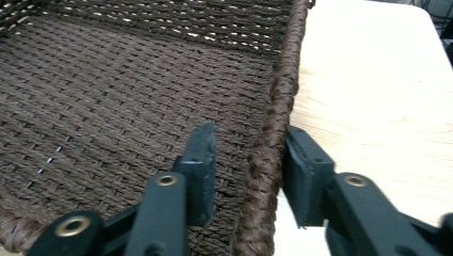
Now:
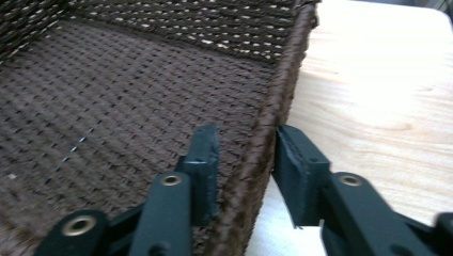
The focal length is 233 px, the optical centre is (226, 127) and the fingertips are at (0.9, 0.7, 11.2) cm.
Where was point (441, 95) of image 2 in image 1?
[432, 87]
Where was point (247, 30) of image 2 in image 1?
[234, 21]
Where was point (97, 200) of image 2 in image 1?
[90, 199]
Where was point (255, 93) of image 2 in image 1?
[247, 83]
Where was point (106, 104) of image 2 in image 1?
[91, 100]
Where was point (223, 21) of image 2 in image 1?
[210, 13]
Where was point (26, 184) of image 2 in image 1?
[5, 189]
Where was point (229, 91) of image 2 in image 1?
[220, 82]
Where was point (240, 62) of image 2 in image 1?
[229, 53]
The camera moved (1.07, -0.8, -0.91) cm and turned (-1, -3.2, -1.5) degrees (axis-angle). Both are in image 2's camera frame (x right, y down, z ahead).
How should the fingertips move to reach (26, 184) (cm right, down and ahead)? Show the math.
Match in image 1: (5, 189)
Lens distortion: small
With the camera's turn undone = (5, 189) rotated by (1, 3.2, 1.5) degrees = (28, 176)
Disparity in y = 176 − 184 = -8 px, too small to triangulate
Depth ≈ 19.8 cm
Right of the camera ≈ -17.2 cm
Down from the camera ≈ 4.8 cm
From the fingertips = (right, down, depth) − fingertips = (-17.2, 4.8, 19.8) − (0.9, 0.7, 11.2) = (-18.1, 4.1, 8.6) cm
Would closing now pinch that exact spot? no
